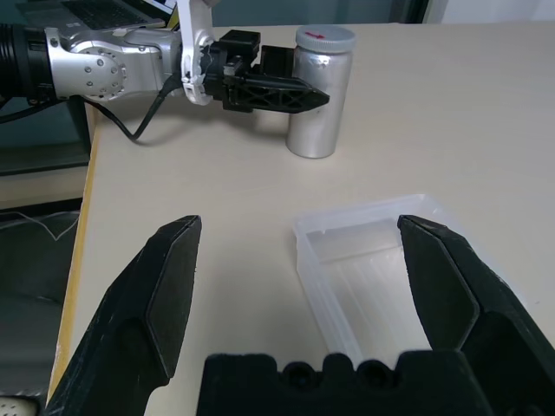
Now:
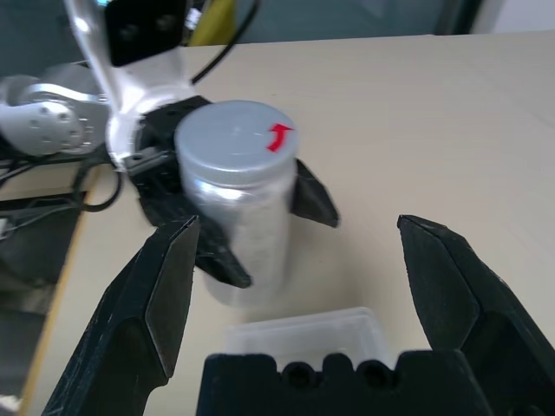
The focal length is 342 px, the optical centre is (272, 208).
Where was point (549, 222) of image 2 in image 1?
[539, 148]
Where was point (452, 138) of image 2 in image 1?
[438, 94]
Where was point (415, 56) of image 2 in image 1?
[386, 40]
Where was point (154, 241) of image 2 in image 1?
on the gripper
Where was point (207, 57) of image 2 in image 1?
hidden
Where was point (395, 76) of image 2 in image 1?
[373, 53]
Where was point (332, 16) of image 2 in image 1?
[292, 23]
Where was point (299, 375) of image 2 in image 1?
on the gripper
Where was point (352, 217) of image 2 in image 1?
[372, 149]
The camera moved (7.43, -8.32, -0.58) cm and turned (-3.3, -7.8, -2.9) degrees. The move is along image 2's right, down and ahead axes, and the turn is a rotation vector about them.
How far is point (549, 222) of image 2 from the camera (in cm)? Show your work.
Same point in image 1: (539, 148)
Lens distortion: small
Corrected for the turn = (539, 148) rotated by (3.3, 7.8, 2.9) degrees = (631, 135)
Parallax in y = 135 − 222 = -87 px
Pixels from centre = 135 − 208 = -73 px
Depth = (focal length × move down − pixels from centre × move ahead) ÷ parallax = (342 × (-8.32) − (-73) × (-0.58)) ÷ (-87) = (-2845.44 − 42.34) ÷ (-87) = -2887.78 ÷ (-87) = 33.2 cm
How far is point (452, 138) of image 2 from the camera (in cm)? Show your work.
Same point in image 1: (438, 94)
Lens distortion: small
Corrected for the turn = (438, 94) rotated by (3.3, 7.8, 2.9) degrees = (511, 72)
Parallax in y = 72 − 138 = -66 px
Pixels from centre = 72 − 208 = -136 px
Depth = (focal length × move down − pixels from centre × move ahead) ÷ parallax = (342 × (-8.32) − (-136) × (-0.58)) ÷ (-66) = (-2845.44 − 78.88) ÷ (-66) = -2924.32 ÷ (-66) = 44.3 cm
